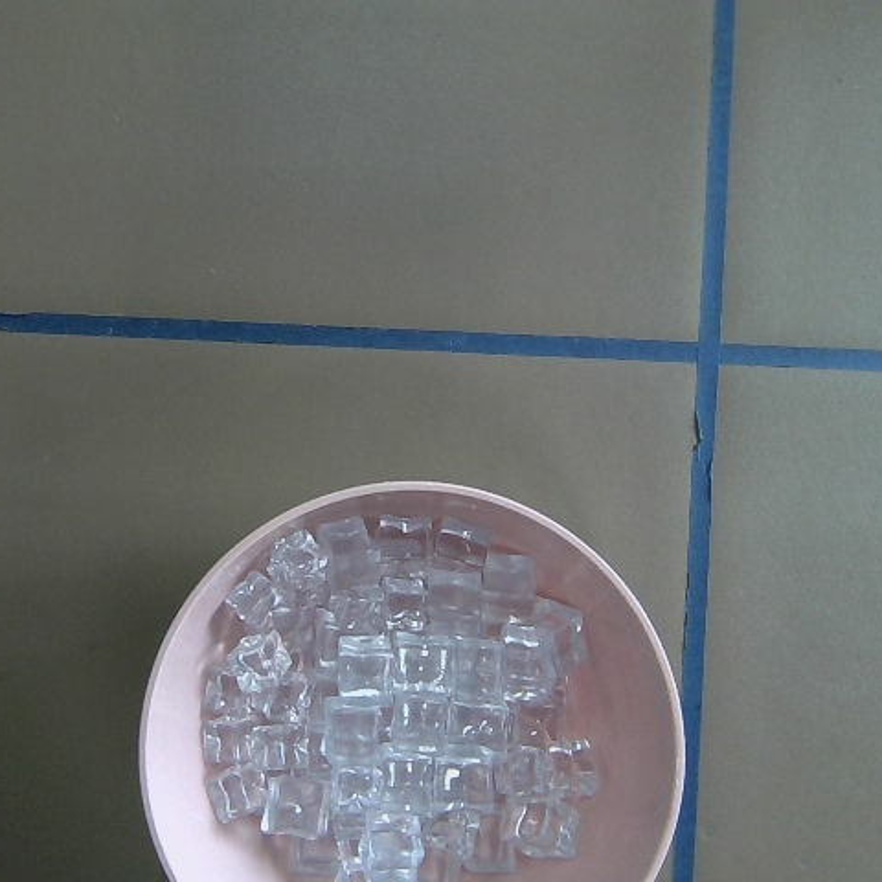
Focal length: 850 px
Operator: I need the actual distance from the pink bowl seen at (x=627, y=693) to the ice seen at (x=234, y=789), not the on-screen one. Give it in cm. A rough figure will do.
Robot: Approximately 17cm
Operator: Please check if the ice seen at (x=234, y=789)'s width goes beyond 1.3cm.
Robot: Yes
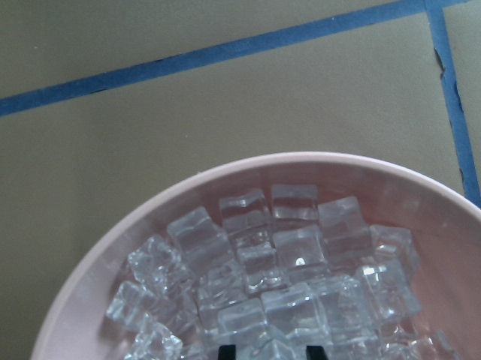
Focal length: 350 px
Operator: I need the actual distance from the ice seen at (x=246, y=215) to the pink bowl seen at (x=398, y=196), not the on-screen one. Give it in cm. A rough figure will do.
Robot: Approximately 7cm
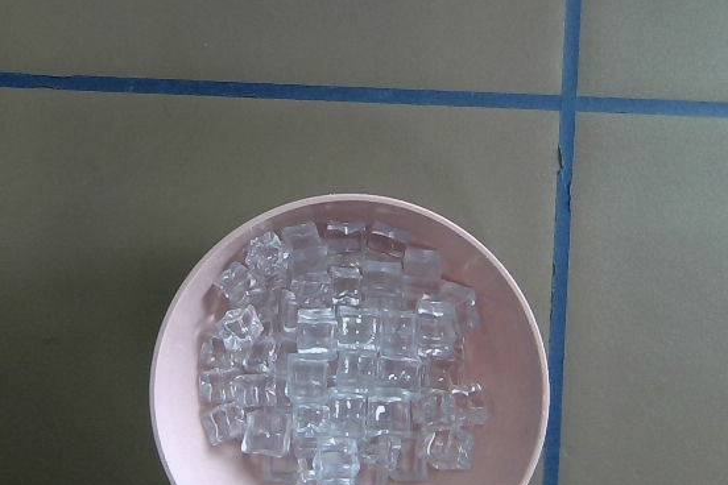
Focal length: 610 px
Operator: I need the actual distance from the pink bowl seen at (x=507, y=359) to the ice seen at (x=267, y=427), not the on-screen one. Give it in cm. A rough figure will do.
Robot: Approximately 14cm
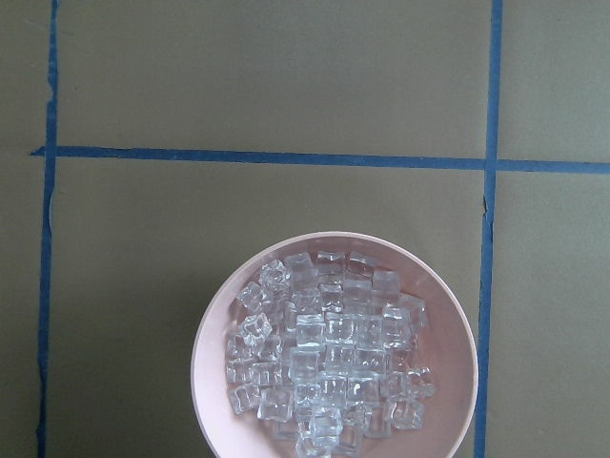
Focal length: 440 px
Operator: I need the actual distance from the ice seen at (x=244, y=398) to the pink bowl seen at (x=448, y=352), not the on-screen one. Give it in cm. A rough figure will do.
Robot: Approximately 16cm
